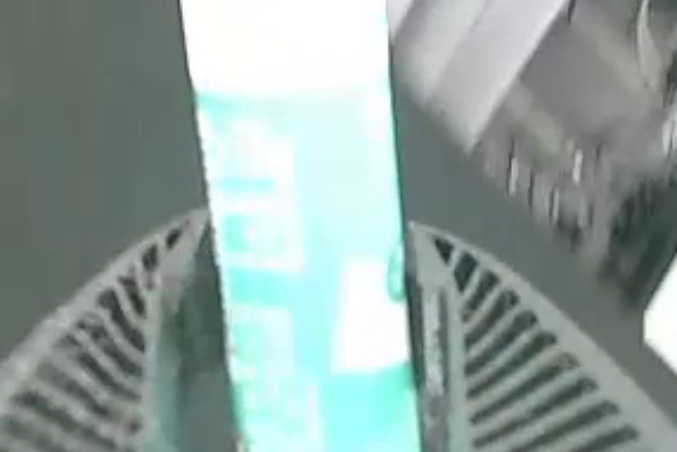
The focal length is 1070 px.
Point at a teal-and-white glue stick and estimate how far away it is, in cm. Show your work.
Pixel: (282, 20)
Edge pixels: (225, 320), (404, 301)
Size in pixels = sqrt((404 - 225)**2 + (320 - 301)**2) = 180 px
True size ~ 2.0 cm
Distance from the camera = focal length * true size / size in pixels = 1070 * 2.0 / 180 = 11.9 cm
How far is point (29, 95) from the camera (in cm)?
36.8
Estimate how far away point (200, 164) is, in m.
0.388
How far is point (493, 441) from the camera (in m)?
0.093
